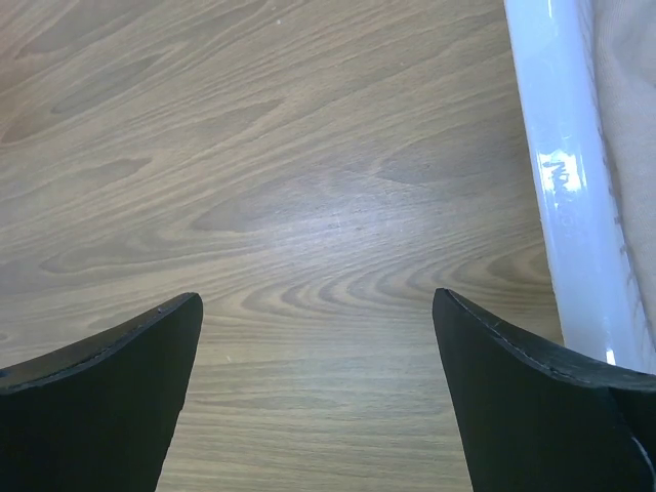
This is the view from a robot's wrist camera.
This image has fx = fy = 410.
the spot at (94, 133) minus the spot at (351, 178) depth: 110 mm
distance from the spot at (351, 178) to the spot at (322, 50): 87 mm
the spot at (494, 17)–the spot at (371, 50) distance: 70 mm
